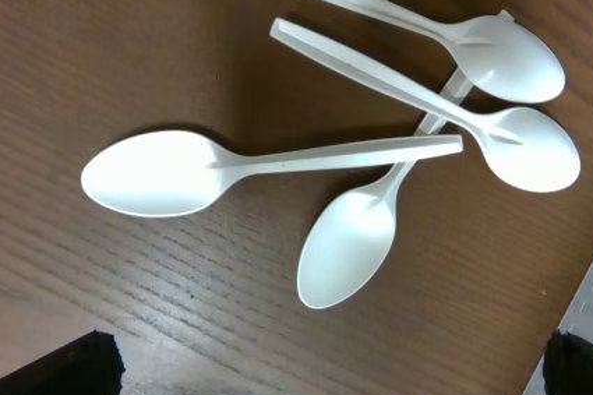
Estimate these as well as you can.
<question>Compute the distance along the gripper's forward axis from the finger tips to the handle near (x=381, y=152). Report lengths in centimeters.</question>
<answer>12.5 centimeters.</answer>
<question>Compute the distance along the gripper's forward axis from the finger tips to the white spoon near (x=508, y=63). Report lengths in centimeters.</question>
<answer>14.8 centimeters.</answer>
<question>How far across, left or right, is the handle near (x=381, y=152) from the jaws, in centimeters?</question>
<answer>2.6 centimeters right or so.</answer>
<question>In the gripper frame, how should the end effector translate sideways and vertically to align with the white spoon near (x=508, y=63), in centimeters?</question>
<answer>The gripper should go 8.6 centimeters right and 3.5 centimeters up.</answer>
